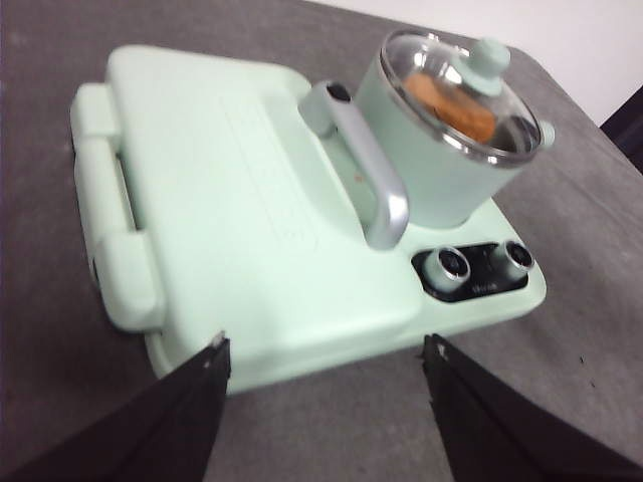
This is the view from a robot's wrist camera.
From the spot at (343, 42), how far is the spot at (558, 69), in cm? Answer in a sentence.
The straight-line distance between the spot at (343, 42) and the spot at (558, 69) is 71.5 centimeters.

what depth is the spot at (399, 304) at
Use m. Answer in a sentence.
From where the picture was taken, the spot at (399, 304) is about 0.290 meters away.

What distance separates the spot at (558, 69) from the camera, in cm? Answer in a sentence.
In this image, the depth of the spot at (558, 69) is roughly 112.3 centimeters.

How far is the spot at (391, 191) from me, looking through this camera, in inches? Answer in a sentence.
Along the camera's viewing axis, the spot at (391, 191) is 11.5 inches out.

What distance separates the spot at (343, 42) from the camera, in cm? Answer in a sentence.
The spot at (343, 42) sits 67.3 centimeters from the camera.

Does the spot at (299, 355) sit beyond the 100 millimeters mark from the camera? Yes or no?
Yes.

